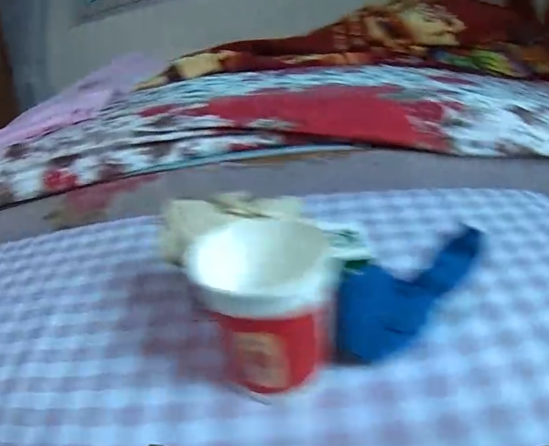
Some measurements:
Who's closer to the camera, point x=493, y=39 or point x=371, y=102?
Should be point x=371, y=102.
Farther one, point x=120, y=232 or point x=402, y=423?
Point x=120, y=232 is more distant.
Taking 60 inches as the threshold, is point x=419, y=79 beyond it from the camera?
no
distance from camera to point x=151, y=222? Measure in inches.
I'd estimate 17.7 inches.
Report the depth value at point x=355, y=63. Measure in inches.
48.3 inches.
